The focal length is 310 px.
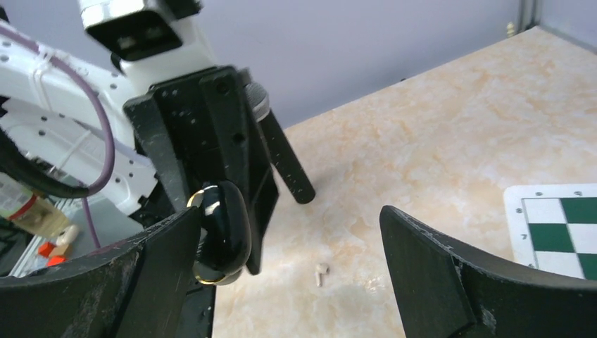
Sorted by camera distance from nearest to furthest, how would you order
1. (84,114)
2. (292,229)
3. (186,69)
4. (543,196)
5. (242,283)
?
(186,69) → (84,114) → (543,196) → (242,283) → (292,229)

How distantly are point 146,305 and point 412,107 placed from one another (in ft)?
1.921

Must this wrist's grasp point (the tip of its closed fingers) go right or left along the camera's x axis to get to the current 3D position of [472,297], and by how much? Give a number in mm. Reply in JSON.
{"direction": "right", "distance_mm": 46}

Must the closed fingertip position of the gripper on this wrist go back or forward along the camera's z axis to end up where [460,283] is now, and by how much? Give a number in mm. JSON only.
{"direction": "back", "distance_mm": 71}

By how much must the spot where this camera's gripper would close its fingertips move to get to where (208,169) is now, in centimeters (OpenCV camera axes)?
(-6.1, -2.2, 6.9)

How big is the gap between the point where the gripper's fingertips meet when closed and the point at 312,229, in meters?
0.344

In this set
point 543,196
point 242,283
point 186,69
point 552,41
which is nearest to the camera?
point 186,69

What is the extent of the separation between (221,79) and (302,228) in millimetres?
348

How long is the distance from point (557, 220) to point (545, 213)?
1.4 centimetres

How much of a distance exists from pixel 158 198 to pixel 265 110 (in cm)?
21.1

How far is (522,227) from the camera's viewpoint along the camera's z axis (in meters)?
0.364

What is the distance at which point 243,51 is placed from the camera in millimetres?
646

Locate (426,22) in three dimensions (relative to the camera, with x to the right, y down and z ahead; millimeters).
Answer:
(274, -318, 648)

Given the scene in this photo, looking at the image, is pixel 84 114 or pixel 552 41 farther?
pixel 552 41

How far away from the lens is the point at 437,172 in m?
0.465

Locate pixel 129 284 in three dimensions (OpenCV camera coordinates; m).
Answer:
(-0.047, 0.032, 0.085)

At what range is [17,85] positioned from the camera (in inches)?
11.92

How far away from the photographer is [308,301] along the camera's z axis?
40.7cm

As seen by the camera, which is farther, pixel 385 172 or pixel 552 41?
pixel 552 41

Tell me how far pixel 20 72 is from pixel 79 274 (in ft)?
1.110

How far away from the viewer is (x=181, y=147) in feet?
0.669

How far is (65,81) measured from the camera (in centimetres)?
30.7

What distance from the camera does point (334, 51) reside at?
2.195ft

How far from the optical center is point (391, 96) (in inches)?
25.05

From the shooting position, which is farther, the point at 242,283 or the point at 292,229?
the point at 292,229

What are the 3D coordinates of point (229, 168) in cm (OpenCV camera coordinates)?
(-4.3, -0.2, 18.8)

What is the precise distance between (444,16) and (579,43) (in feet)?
0.785
